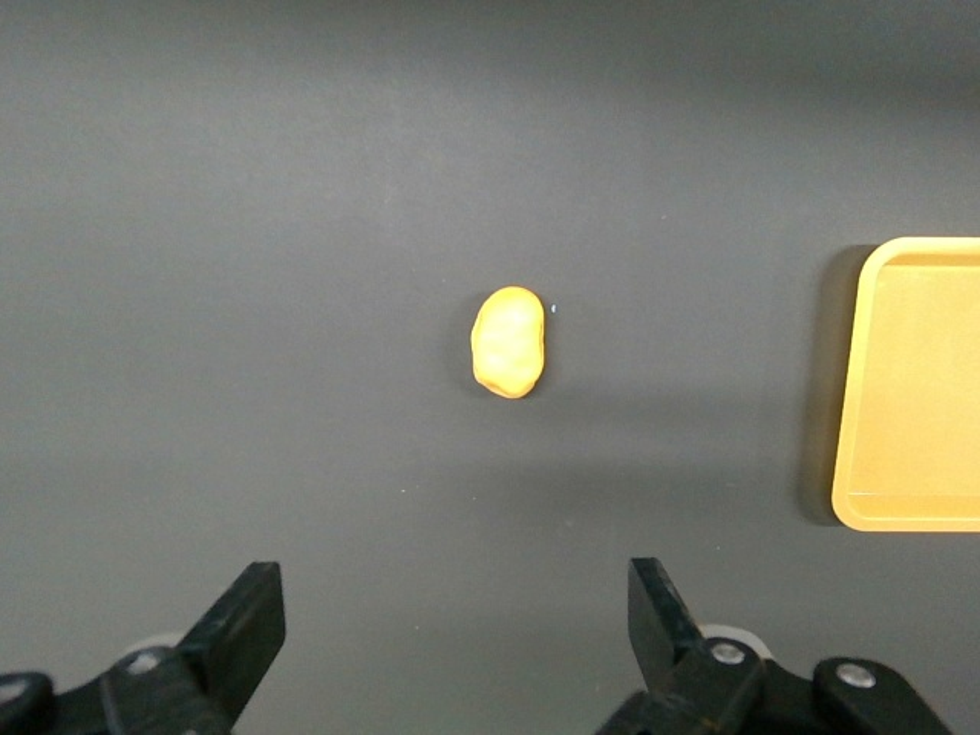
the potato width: 0.063 meters
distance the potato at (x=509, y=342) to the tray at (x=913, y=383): 0.378 meters
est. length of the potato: 0.092 meters
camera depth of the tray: 0.539 meters
